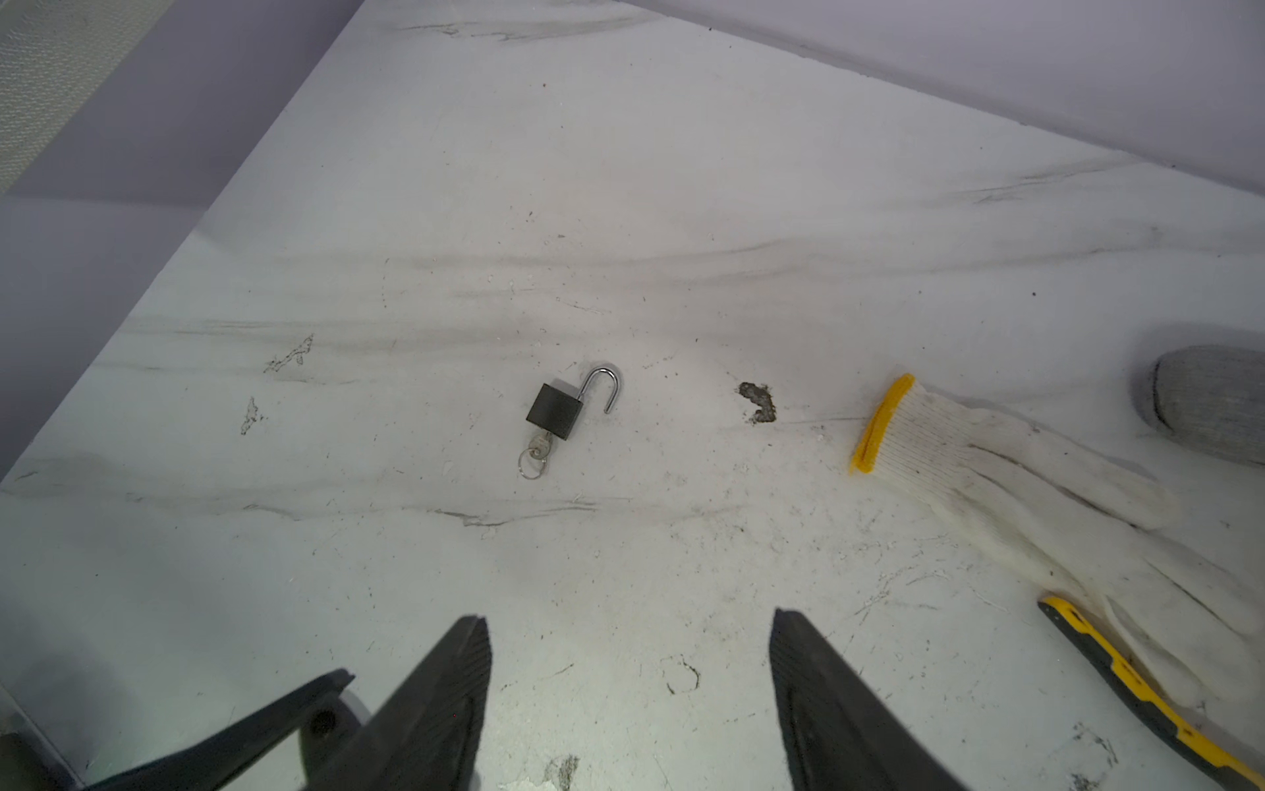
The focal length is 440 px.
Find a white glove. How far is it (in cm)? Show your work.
Location: (991, 473)
Endpoints: (1039, 587), (1126, 468)
Apparent span = √((1126 − 1039)² + (587 − 468)²) = 147 px
Physical span ≈ 8.3 cm
Depth = focal length × physical span / apparent span = 440 × 8.3 / 147 = 24.8 cm
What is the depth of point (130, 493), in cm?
35.2
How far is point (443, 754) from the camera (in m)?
0.077
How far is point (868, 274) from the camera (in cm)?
31.9
